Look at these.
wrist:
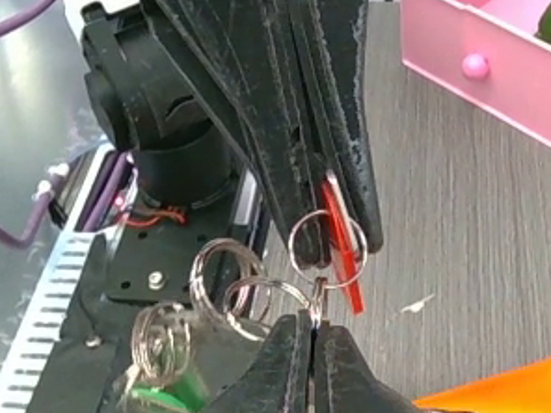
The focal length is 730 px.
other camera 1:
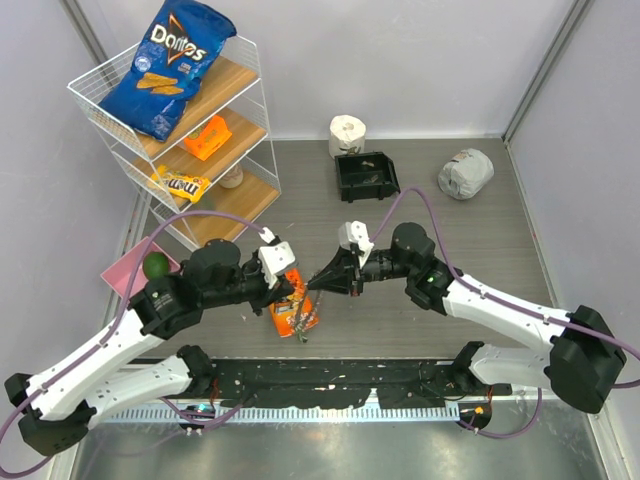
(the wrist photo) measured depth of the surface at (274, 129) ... 15.2 centimeters
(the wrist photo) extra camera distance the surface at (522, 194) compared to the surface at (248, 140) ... 31.1 centimeters
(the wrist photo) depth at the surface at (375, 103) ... 55.3 centimeters
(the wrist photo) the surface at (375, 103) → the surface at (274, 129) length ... 41.3 centimeters
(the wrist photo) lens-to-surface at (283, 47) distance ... 14.4 centimeters
